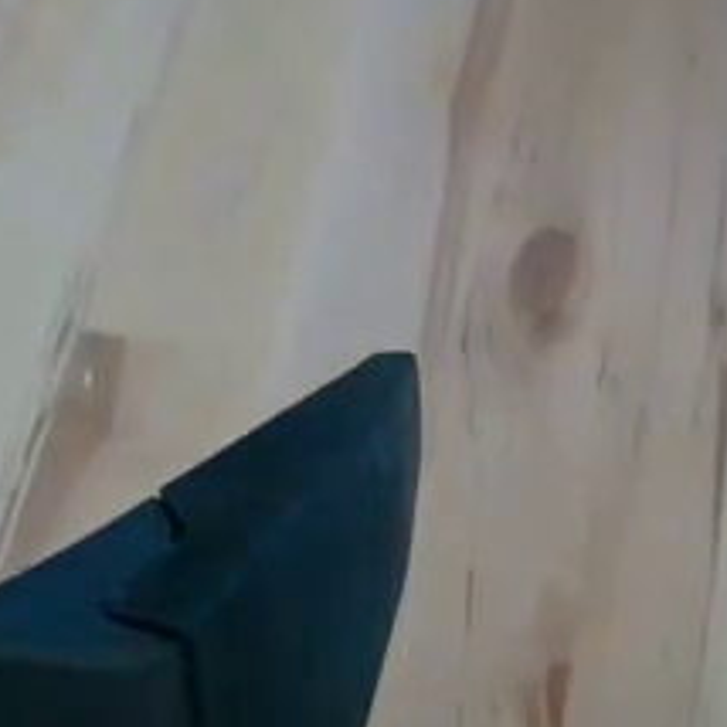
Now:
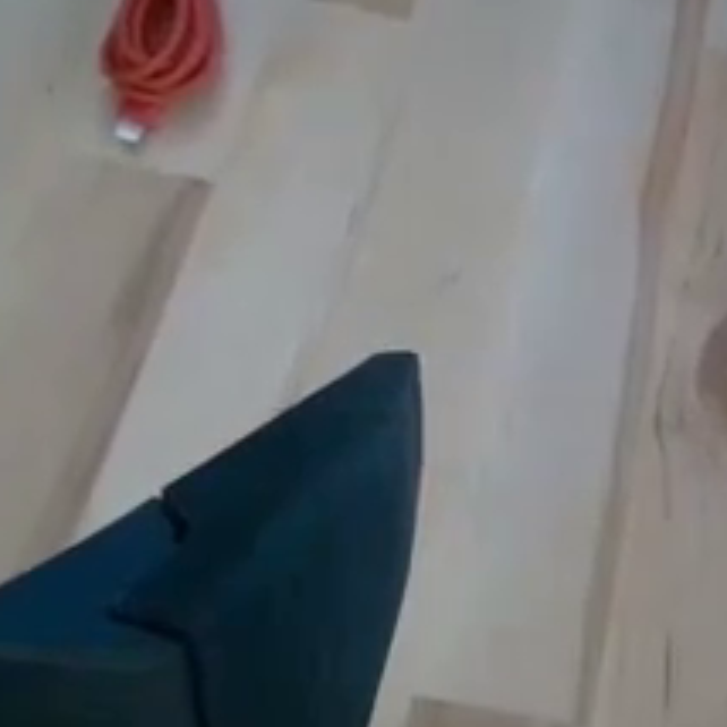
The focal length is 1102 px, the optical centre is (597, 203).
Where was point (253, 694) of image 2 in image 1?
on the gripper
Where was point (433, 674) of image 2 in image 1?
hidden
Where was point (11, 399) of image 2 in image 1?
out of view
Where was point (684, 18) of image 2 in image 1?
out of view
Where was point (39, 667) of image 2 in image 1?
on the gripper
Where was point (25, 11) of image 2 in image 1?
out of view
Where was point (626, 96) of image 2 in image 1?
out of view
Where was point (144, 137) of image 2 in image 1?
out of view
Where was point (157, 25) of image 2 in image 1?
out of view
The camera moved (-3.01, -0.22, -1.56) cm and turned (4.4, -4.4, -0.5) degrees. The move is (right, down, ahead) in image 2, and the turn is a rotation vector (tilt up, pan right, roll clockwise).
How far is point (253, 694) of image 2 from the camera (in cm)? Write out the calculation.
In image 1: it moves with the camera, so can't triangulate
Depth by eye ≈ 6.5 cm
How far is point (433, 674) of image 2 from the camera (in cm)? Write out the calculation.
In image 1: hidden, so can't triangulate
Depth by eye ≈ 26.7 cm
